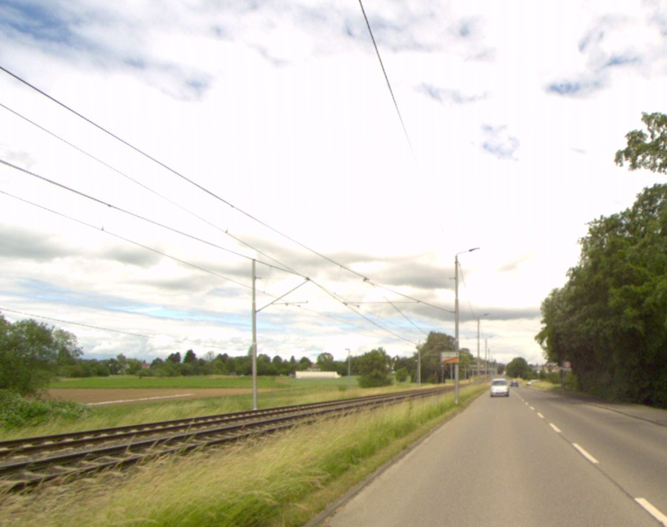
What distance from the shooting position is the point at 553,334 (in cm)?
3797

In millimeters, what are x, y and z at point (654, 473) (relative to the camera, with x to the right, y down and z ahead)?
(5463, 3470, 8005)

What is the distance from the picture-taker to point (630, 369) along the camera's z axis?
30.3m

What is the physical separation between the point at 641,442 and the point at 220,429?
1379 centimetres

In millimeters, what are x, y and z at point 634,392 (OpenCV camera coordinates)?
(18293, 7339, 29767)

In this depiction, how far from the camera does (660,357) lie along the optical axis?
98.1ft

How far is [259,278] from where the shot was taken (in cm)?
3415

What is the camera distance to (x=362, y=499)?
25.3 ft

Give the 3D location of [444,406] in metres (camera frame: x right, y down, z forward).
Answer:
(4.94, 6.23, 24.02)

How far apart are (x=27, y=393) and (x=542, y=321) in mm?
36196

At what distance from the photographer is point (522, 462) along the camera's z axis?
9911 mm

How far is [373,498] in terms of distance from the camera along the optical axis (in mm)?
7626

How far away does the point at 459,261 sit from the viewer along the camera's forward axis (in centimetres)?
3104

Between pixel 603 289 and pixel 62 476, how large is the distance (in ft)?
96.9

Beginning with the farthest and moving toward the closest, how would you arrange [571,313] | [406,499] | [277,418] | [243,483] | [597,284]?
[571,313] > [597,284] > [277,418] > [406,499] > [243,483]

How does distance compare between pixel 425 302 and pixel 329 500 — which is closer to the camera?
pixel 329 500

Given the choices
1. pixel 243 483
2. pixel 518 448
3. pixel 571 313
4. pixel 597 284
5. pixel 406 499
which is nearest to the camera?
pixel 243 483

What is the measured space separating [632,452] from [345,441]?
6.67 m

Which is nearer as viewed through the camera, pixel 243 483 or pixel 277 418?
pixel 243 483

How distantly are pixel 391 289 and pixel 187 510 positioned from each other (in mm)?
27690

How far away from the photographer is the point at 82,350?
47155 millimetres

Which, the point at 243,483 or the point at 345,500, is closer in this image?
the point at 243,483

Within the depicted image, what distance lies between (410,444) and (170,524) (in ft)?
31.4
